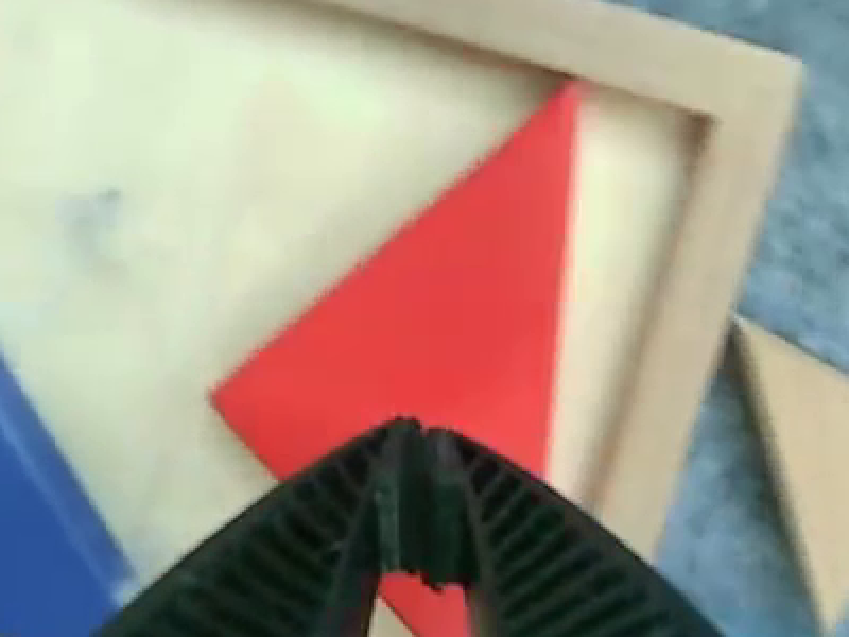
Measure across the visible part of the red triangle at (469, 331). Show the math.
Real size ≈ 3.4 cm
Edges: (391, 241), (549, 424)
Size in pixels = sqrt((549 - 391)^2 + (424 - 241)^2) = 242 px
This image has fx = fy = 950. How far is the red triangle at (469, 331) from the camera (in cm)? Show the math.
Depth = focal length * real size / size in pixels = 950 * 3.4 / 242 = 13.3 cm
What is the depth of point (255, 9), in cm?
13.4
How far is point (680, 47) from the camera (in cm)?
12.6
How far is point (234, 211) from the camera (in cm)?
13.8
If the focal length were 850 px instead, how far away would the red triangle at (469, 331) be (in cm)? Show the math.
Depth = focal length * real size / size in pixels = 850 * 3.4 / 242 = 11.9 cm
